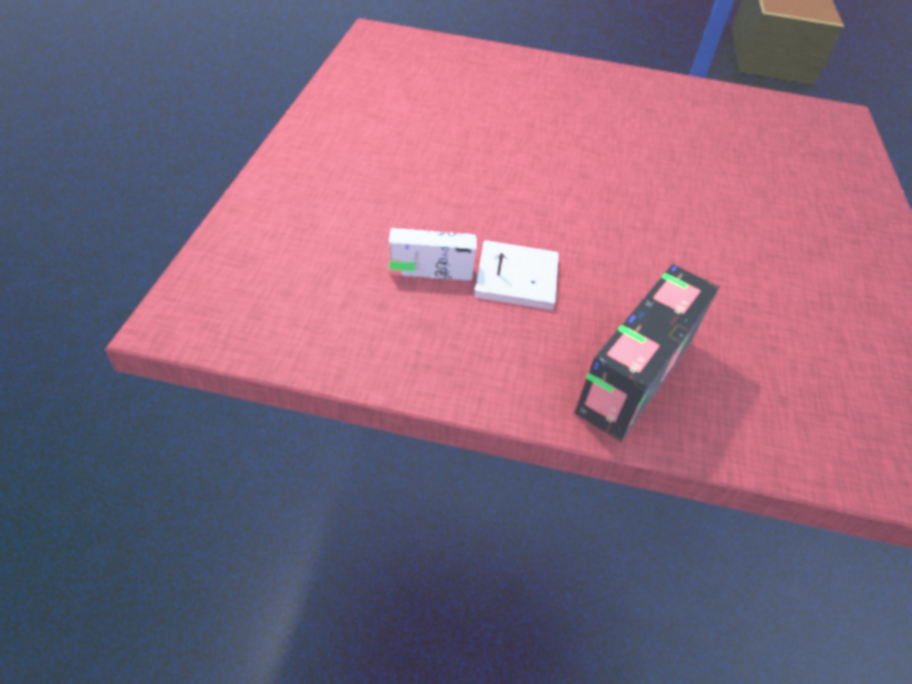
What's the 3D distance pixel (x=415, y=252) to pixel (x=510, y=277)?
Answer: 8.9 cm
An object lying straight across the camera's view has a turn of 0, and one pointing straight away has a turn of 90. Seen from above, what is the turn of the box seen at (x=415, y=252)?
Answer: 1°
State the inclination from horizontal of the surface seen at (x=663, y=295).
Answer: 0°
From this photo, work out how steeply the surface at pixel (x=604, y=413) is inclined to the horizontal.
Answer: 90°
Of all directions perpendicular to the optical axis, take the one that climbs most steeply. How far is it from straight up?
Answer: 48°
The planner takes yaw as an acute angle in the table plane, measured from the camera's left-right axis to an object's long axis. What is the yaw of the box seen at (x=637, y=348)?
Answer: 53°
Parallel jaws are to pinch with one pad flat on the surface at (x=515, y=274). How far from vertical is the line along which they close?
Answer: 0°
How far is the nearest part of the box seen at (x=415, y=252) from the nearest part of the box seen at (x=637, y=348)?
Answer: 14.8 cm
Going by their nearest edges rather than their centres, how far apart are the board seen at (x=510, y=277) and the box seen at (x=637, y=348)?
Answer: 7.2 cm
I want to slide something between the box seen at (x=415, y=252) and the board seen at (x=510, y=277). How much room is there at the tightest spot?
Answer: 0.5 cm
